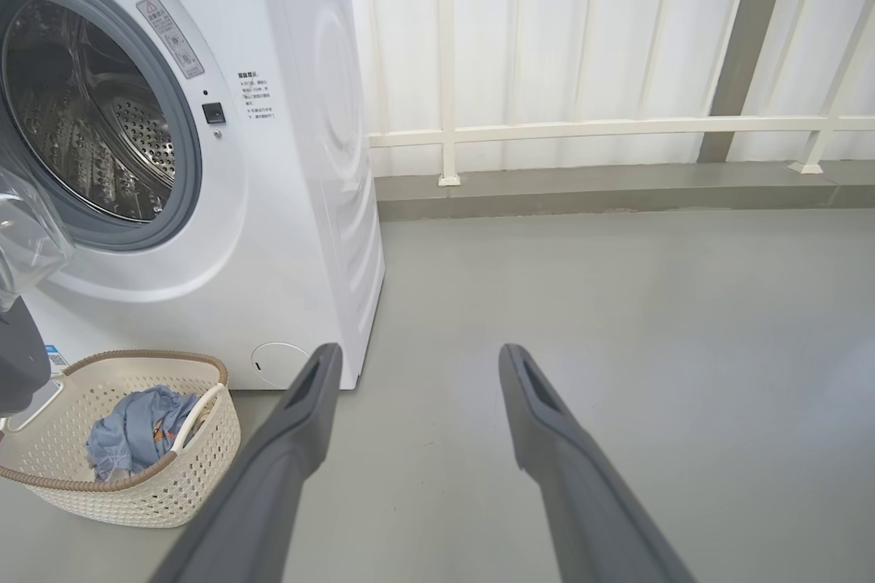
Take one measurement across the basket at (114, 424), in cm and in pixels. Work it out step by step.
True size ~ 24.6 cm
Opposite edges: (105, 521), (121, 350)
Size in the image = sqrt((121 - 105)**2 + (521 - 350)**2) = 172 px
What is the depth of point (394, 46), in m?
1.130
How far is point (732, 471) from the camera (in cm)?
51.1
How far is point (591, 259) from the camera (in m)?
0.986
